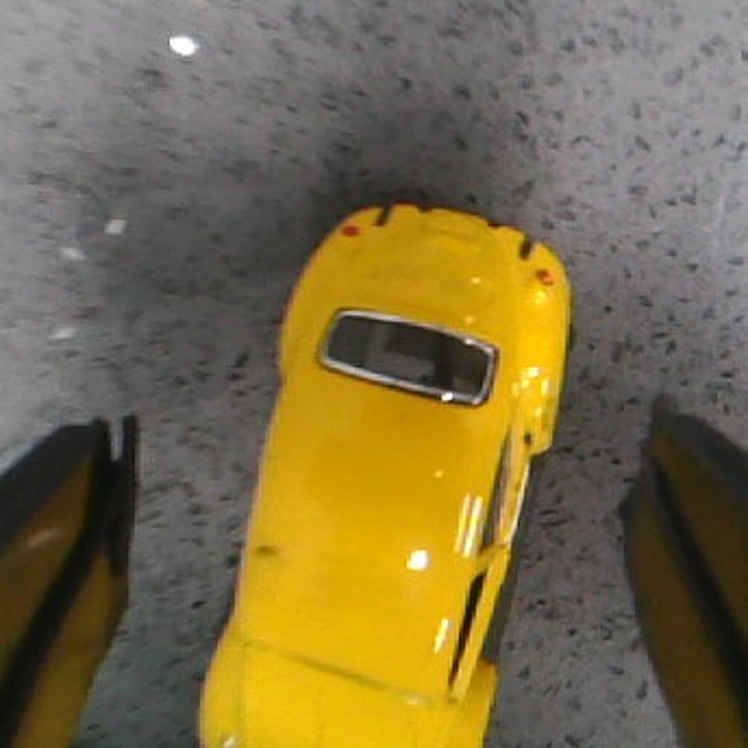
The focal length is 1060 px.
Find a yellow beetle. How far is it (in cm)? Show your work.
Location: (348, 692)
Endpoints: (259, 485), (512, 540)
Apparent size = √((512 − 259)² + (540 − 485)²) = 259 px
Actual size ≈ 3.9 cm
Depth = focal length × actual size ÷ apparent size = 1060 × 3.9 ÷ 259 = 16.0 cm
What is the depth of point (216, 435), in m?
0.200
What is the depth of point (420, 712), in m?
0.154
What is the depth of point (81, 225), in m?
0.205
